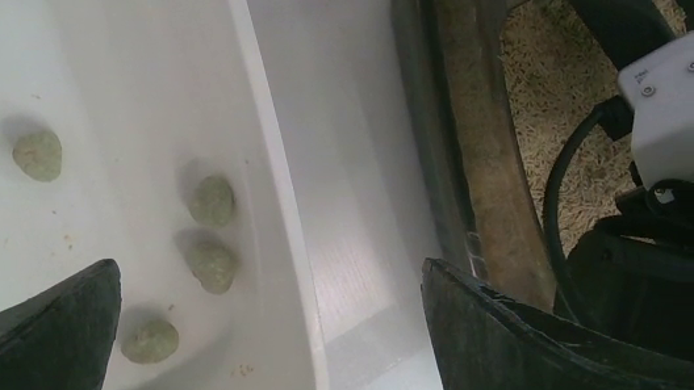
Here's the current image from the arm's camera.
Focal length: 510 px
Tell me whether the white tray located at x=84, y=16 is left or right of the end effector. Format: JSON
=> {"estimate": "left"}
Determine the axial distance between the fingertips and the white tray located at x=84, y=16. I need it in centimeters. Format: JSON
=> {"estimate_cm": 16.6}
